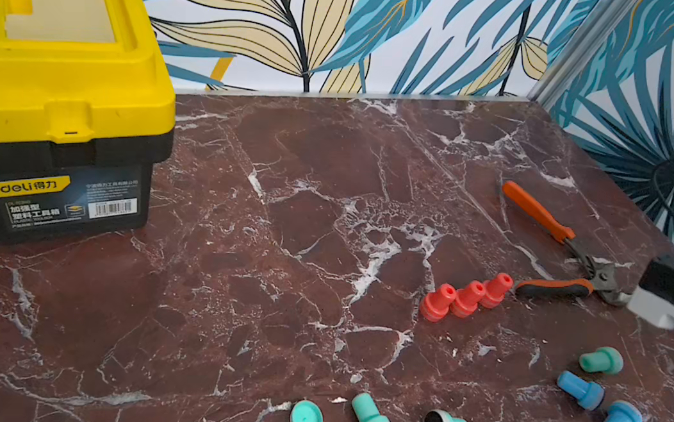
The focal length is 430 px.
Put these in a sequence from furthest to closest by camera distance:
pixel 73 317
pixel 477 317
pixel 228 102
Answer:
pixel 228 102, pixel 477 317, pixel 73 317

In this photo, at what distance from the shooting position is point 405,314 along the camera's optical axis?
18.45 inches

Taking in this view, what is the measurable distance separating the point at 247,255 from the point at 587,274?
45.7cm

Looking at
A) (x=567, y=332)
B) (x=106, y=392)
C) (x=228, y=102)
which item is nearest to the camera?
(x=106, y=392)

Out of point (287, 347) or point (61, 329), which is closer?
point (61, 329)

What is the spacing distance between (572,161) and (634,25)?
0.248 m

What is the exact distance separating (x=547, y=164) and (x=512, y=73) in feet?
0.700

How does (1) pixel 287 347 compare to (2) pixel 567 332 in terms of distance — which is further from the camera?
(2) pixel 567 332

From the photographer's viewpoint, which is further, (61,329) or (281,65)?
(281,65)

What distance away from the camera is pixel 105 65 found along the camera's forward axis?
0.896ft

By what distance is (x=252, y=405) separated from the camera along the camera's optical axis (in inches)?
13.64

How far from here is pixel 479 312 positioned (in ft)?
1.684

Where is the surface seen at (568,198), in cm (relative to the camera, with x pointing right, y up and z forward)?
(35.0, 1.7, 73.9)

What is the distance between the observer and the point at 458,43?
0.784m

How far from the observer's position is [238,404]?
1.124ft

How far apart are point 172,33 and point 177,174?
19.0cm

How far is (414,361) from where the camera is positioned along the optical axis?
0.437 metres

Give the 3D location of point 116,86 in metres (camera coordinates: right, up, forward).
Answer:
(-0.155, 0.082, 0.283)

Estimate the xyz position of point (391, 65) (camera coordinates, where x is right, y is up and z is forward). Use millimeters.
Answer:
(83, 226, 748)

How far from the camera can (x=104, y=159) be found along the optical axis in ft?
0.999

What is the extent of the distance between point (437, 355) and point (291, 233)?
0.190 meters

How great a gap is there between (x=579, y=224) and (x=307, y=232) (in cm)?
44.0

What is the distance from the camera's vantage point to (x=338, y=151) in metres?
0.605
